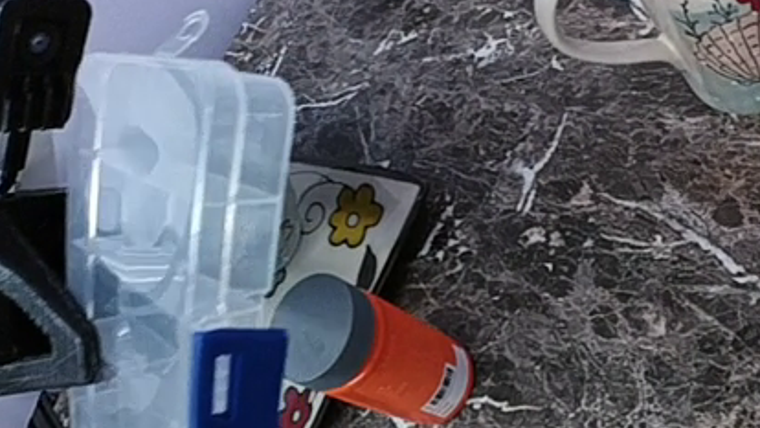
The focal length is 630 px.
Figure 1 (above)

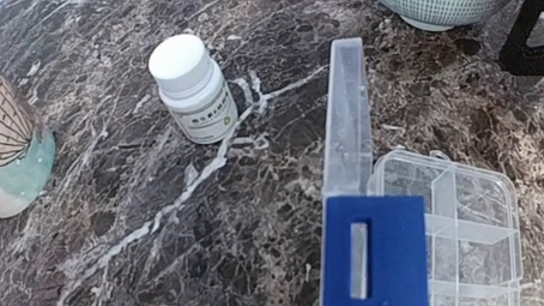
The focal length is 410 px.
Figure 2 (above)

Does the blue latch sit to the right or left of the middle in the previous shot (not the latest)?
left

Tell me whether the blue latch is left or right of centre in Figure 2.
right

